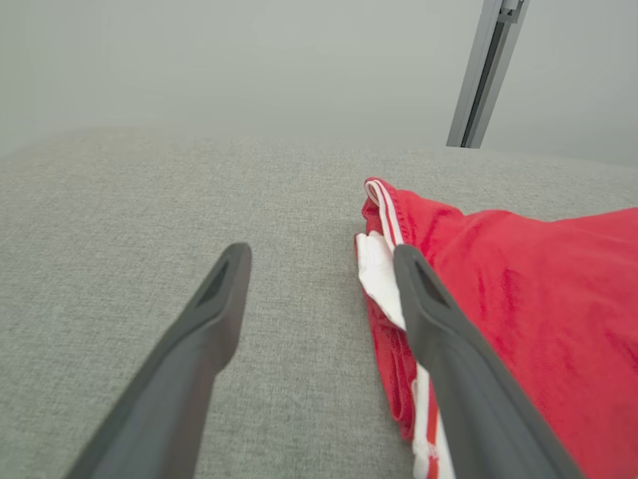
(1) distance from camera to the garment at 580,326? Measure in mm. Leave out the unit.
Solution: 175
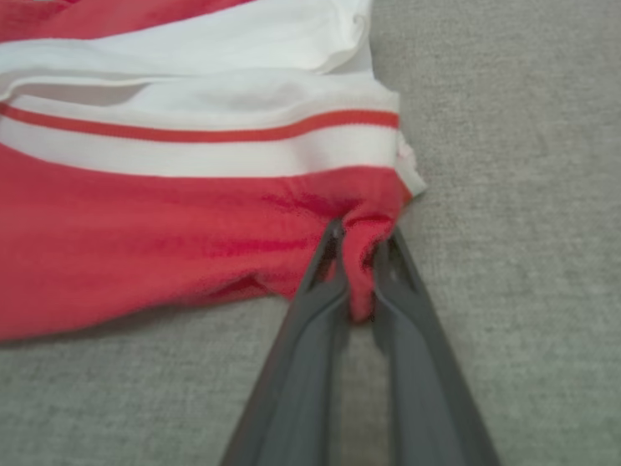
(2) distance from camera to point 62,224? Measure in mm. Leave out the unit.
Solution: 110
